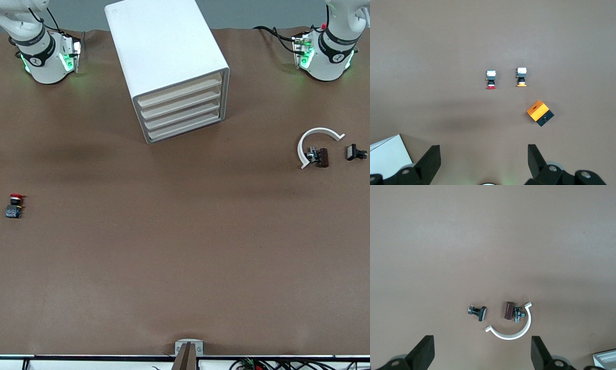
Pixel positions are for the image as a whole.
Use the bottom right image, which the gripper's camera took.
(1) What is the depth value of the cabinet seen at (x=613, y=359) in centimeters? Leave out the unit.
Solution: 59.8
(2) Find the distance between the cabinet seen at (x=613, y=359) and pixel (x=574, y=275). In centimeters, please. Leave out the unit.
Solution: 34.7
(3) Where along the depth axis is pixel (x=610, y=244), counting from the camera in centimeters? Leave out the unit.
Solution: 57.0
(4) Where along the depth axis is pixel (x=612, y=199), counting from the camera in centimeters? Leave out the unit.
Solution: 55.0
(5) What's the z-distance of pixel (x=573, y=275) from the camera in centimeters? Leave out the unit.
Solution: 59.1
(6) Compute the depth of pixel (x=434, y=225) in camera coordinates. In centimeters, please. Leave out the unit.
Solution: 58.6
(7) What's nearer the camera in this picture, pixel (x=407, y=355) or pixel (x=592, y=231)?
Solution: pixel (x=407, y=355)
